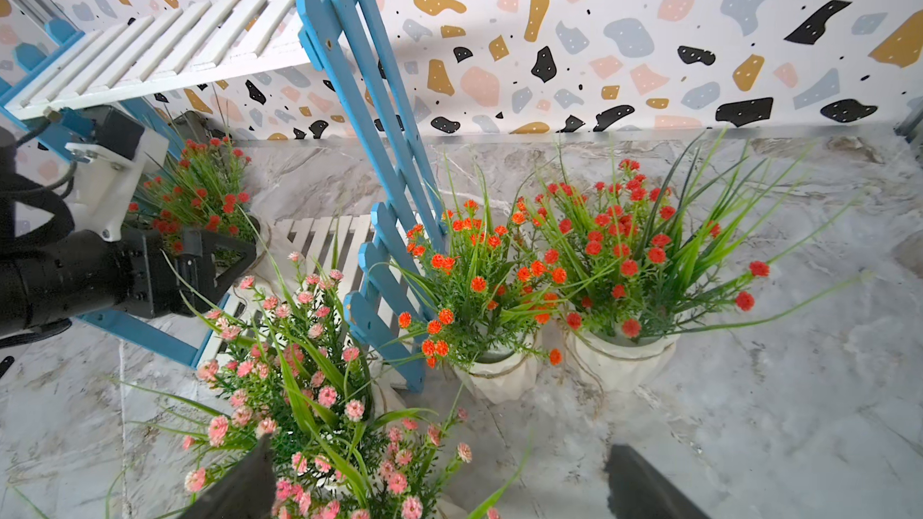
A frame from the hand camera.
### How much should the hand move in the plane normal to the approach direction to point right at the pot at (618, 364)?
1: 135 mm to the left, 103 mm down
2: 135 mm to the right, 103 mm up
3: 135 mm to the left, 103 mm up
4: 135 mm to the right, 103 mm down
4

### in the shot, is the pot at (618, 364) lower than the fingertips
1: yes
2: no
2

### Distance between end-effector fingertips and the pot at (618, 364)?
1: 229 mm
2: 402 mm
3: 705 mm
1

